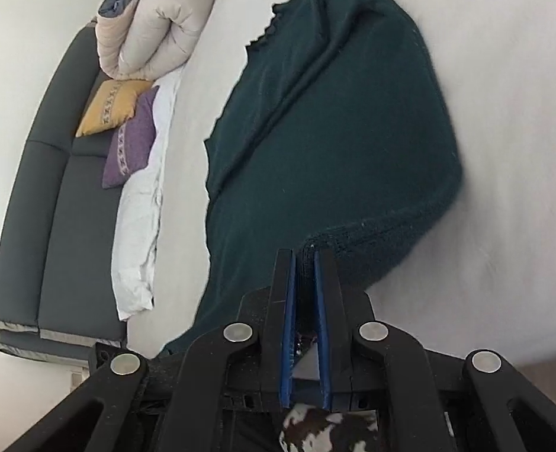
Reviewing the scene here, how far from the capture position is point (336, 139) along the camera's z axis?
16.07 inches

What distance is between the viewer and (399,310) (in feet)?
0.932

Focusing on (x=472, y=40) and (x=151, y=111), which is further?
(x=151, y=111)

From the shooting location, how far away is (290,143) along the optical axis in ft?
1.687

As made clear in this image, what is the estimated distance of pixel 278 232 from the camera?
49.6 cm

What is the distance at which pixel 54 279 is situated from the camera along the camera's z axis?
83.49 inches

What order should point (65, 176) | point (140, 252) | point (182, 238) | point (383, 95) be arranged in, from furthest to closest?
point (65, 176)
point (140, 252)
point (182, 238)
point (383, 95)

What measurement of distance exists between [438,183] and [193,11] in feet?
5.915

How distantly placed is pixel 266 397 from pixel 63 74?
331.7 cm

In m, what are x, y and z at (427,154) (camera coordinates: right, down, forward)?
(0.117, -0.054, 0.274)

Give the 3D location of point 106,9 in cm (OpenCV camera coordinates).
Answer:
(-101.5, -119.9, 172.8)

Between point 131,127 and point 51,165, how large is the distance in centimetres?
83.6

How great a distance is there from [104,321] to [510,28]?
7.831 feet

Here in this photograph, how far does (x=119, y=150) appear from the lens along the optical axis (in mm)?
2170

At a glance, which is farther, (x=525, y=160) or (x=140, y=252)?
(x=140, y=252)

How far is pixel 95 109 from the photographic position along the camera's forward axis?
2.329m

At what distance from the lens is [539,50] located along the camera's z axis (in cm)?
18.3
